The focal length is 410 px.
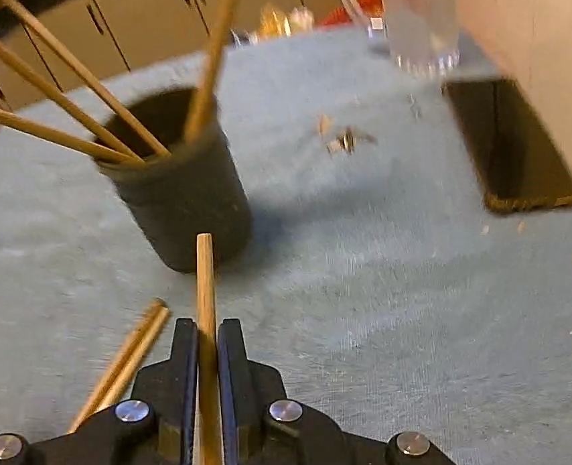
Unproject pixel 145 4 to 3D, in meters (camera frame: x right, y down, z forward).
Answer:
(-0.477, -0.833, 1.267)

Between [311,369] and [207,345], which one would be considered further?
[311,369]

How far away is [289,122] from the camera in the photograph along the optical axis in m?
0.368

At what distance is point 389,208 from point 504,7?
47.9 cm

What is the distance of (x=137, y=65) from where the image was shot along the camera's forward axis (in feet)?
4.803

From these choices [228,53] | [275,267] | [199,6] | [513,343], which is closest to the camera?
[513,343]

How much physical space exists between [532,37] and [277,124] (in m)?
0.403

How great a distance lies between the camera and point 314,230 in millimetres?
280

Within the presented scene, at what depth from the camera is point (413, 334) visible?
218mm

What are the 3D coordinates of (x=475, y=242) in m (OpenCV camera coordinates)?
(0.124, 0.007, 0.248)

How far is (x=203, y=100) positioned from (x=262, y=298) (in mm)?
123

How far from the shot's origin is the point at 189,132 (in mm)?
226

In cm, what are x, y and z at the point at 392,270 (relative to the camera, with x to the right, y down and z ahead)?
(6.6, 2.3, 24.8)

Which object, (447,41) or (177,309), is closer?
(177,309)

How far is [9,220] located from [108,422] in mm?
388

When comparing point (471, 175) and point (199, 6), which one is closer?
point (471, 175)

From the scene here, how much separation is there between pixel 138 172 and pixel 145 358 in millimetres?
114

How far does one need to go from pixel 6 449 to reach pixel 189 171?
0.178 m

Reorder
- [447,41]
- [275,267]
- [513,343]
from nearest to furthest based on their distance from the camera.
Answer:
1. [513,343]
2. [275,267]
3. [447,41]

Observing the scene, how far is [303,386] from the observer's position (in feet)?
0.688

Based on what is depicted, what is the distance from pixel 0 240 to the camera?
1.122 ft

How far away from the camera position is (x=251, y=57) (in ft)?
1.562

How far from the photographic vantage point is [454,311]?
22.1 centimetres
